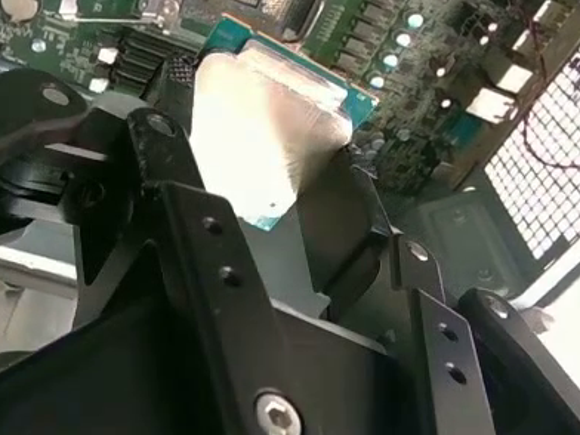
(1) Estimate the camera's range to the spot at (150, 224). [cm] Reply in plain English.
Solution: The camera sees the spot at (150, 224) at a depth of 8.8cm.
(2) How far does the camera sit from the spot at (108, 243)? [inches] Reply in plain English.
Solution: From the viewpoint of this photo, the spot at (108, 243) is 4.1in away.
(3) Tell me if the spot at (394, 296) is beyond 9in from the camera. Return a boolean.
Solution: False
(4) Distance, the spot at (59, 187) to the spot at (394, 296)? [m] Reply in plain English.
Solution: The actual distance between the spot at (59, 187) and the spot at (394, 296) is close to 0.063m.
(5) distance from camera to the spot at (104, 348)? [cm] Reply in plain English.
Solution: In this image, the depth of the spot at (104, 348) is roughly 6.8cm.
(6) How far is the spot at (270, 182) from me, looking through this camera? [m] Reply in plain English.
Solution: Relative to the camera, the spot at (270, 182) sits at a depth of 0.157m.
